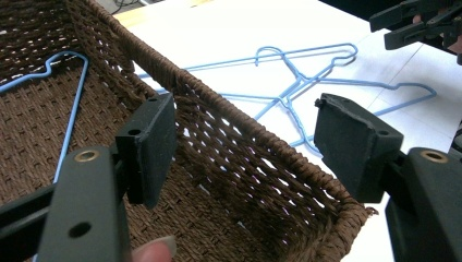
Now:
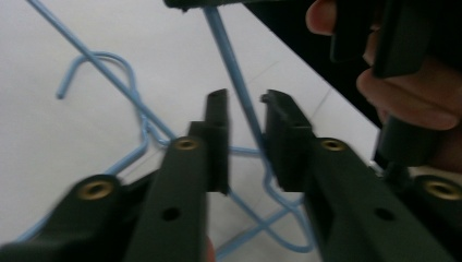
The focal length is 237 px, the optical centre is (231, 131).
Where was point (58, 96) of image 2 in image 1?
[256, 65]
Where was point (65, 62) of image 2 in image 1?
[253, 52]
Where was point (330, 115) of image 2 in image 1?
[424, 61]
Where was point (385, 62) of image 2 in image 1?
moved
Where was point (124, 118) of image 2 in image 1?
[285, 71]
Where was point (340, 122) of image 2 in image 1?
[435, 65]
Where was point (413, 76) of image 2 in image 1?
out of view
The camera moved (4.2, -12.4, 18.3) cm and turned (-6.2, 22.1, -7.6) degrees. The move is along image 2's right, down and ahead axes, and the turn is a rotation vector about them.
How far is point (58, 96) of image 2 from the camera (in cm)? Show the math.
Match in image 1: (256, 65)
Lens distortion: small
Without the rotation = (256, 65) rotated by (6.2, -22.1, 7.6) degrees = (173, 32)
Disparity in x = 173 - 58 = 115 px
Pixels from centre = 173 - 231 = -58 px
Depth = (focal length * move right - pixels from centre * move ahead) / disparity = (237 * 4.2 - (-58) * 18.3) / 115 = (995.4 - (-1061.4)) / 115 = 2056.8 / 115 = 17.9 cm
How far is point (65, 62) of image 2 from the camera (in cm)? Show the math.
Match in image 1: (253, 52)
Lens distortion: small
Without the rotation = (253, 52) rotated by (6.2, -22.1, 7.6) degrees = (172, 17)
Disparity in x = 172 - 65 = 107 px
Pixels from centre = 172 - 231 = -59 px
Depth = (focal length * move right - pixels from centre * move ahead) / disparity = (237 * 4.2 - (-59) * 18.3) / 107 = (995.4 - (-1079.7)) / 107 = 2075.1 / 107 = 19.4 cm
